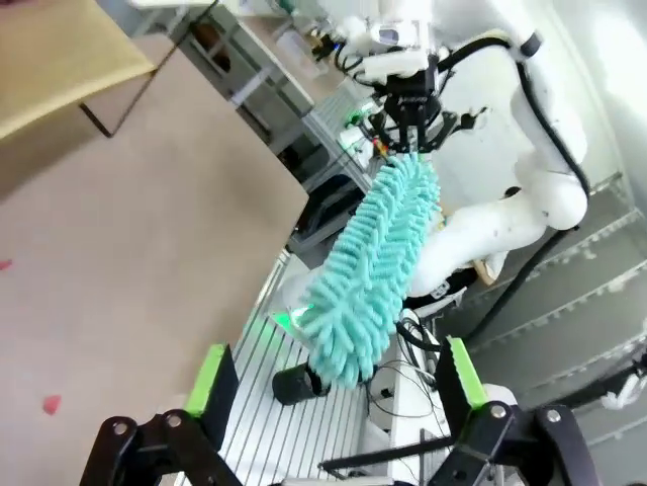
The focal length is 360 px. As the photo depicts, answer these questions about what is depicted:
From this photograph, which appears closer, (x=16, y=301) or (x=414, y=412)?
(x=16, y=301)

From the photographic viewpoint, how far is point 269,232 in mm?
810

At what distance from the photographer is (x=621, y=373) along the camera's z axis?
13.54 inches

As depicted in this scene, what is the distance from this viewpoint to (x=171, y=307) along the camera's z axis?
0.500 meters

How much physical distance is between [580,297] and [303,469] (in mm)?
2597

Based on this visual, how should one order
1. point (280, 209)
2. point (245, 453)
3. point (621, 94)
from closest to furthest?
1. point (245, 453)
2. point (280, 209)
3. point (621, 94)

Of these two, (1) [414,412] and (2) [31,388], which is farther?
(1) [414,412]

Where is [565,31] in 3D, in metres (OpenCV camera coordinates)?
(1.818, -1.778, 1.997)

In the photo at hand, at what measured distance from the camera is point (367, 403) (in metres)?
0.926

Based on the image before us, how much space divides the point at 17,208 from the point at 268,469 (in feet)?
2.017

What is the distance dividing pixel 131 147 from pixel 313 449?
0.709 m

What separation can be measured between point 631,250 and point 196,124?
3.057 metres

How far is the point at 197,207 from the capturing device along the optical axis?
0.658 m

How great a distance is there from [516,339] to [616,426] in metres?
1.136

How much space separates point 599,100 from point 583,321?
178.0cm

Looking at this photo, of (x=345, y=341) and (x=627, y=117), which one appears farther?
(x=627, y=117)

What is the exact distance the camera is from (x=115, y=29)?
1.410ft

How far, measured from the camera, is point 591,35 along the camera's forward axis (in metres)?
1.685

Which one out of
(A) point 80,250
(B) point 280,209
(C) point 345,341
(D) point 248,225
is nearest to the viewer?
(C) point 345,341

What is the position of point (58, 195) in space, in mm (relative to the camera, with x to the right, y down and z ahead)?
(-387, -93, 410)

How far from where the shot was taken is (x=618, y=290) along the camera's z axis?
211.7cm

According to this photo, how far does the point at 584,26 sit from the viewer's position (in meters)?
1.689

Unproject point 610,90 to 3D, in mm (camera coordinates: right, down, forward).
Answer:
(2090, -1279, 1936)
